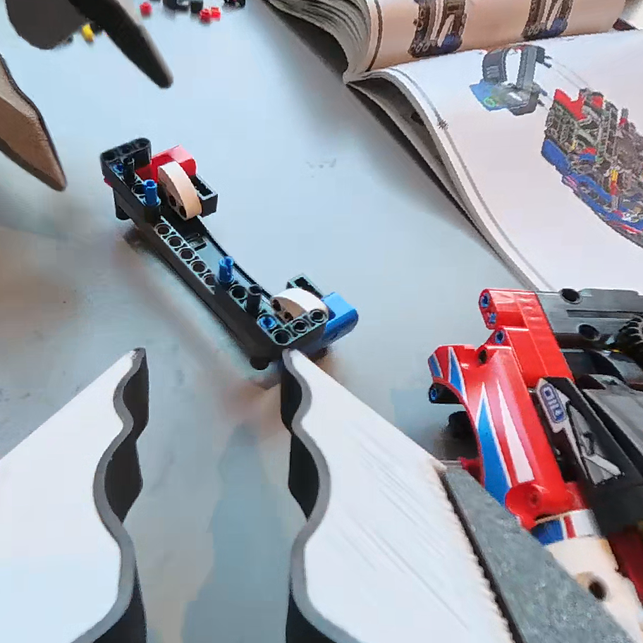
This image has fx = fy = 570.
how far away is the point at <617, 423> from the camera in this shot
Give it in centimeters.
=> 15.5 cm
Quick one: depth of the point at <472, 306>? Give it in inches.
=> 10.6 in
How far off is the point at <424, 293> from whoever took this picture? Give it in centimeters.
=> 26.9 cm
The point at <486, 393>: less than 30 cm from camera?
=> yes
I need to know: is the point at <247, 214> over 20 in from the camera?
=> no
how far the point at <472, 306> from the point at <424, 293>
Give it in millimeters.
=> 21 mm
